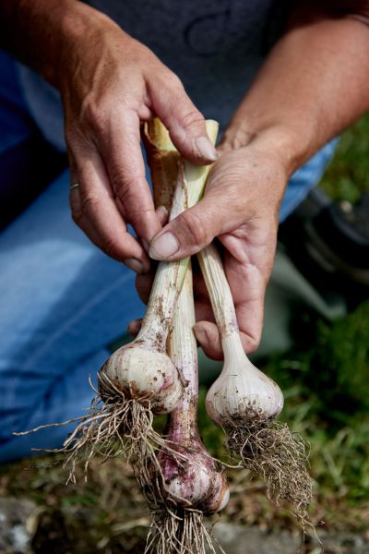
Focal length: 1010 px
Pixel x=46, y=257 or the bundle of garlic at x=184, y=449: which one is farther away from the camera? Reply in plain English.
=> Seen from the camera, of pixel x=46, y=257 and the bundle of garlic at x=184, y=449 the further one is pixel x=46, y=257.
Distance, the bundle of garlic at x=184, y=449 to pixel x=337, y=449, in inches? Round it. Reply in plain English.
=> distance from the bundle of garlic at x=184, y=449 to pixel x=337, y=449 is roughly 15 inches
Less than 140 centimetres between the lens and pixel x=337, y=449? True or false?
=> true
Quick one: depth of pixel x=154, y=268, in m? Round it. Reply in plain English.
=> Relative to the camera, pixel x=154, y=268 sits at a depth of 0.81 metres.
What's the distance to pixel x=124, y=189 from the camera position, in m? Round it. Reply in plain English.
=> Seen from the camera, pixel x=124, y=189 lies at a depth of 0.77 metres.
